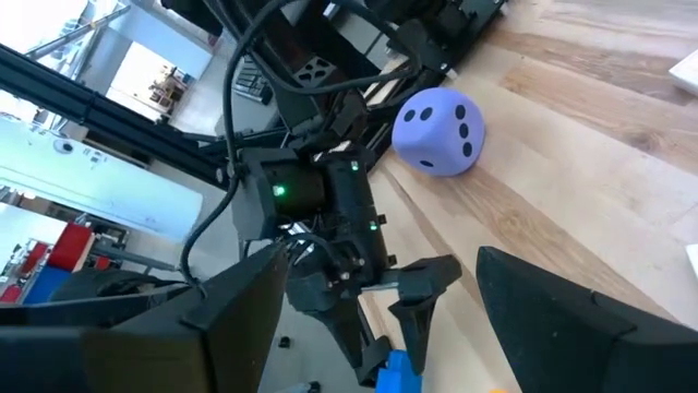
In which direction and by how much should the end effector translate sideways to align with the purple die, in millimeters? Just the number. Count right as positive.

+87

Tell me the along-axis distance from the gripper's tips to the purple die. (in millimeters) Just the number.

291

